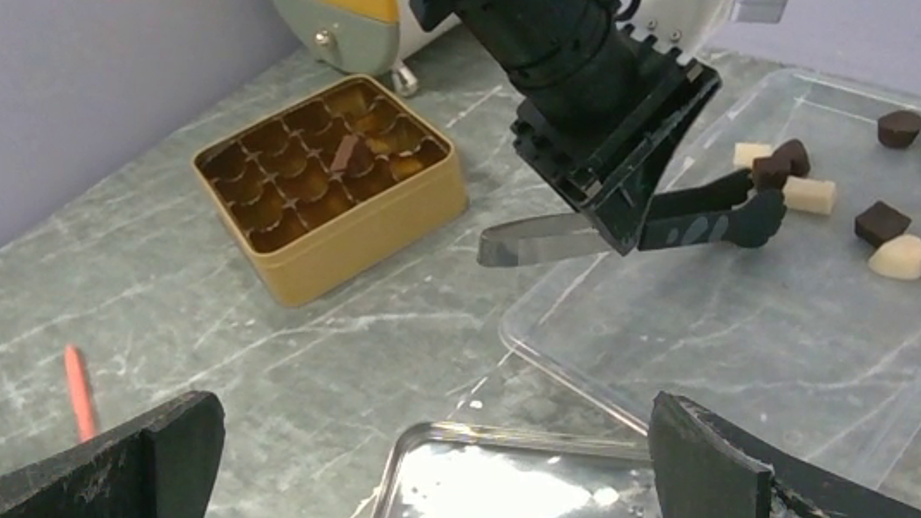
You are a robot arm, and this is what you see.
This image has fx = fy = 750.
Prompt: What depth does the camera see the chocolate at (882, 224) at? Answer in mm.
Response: 509 mm.

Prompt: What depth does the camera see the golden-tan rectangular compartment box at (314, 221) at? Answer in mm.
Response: 588 mm.

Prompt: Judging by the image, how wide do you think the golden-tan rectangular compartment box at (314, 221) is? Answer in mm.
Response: I'd estimate 184 mm.

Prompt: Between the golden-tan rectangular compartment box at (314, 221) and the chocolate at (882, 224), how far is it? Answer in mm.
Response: I get 412 mm.

